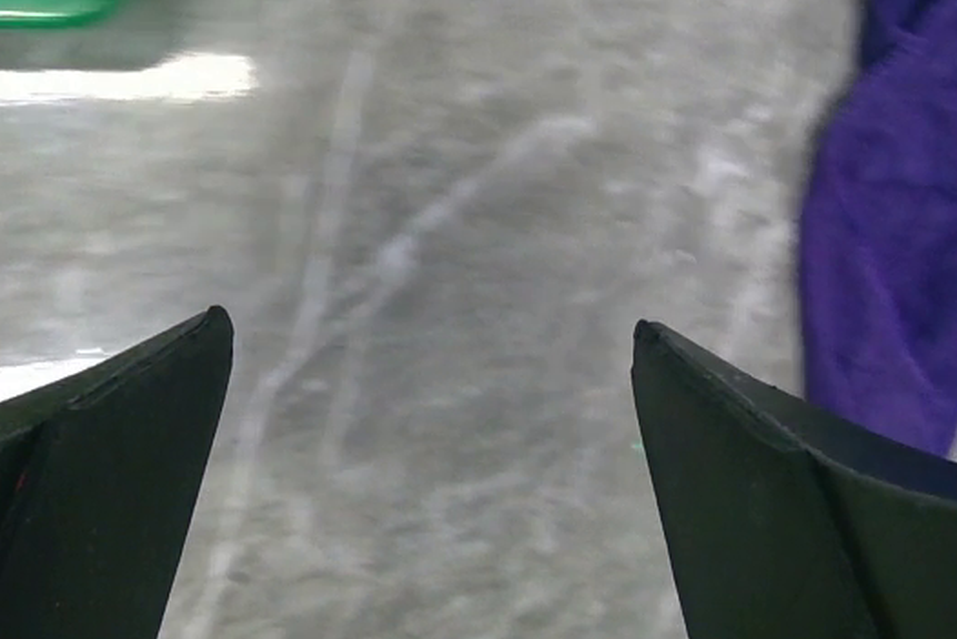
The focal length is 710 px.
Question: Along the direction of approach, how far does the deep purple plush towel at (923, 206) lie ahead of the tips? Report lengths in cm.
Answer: Around 13 cm

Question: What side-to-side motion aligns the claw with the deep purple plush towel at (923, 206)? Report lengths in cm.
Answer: Right 20 cm

